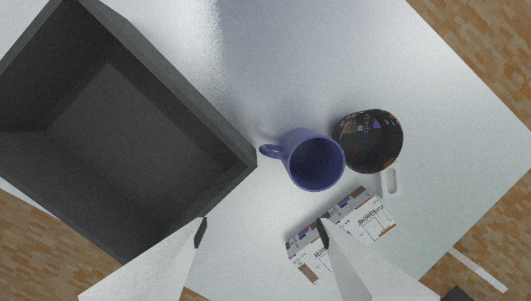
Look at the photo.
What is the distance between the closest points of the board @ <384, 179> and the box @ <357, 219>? roughly 1.2 cm
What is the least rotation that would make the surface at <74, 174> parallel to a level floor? roughly 90 deg
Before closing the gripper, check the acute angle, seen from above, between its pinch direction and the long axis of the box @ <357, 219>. roughly 41 deg
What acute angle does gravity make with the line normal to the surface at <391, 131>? roughly 82 deg
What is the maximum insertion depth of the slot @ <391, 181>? roughly 0.8 cm
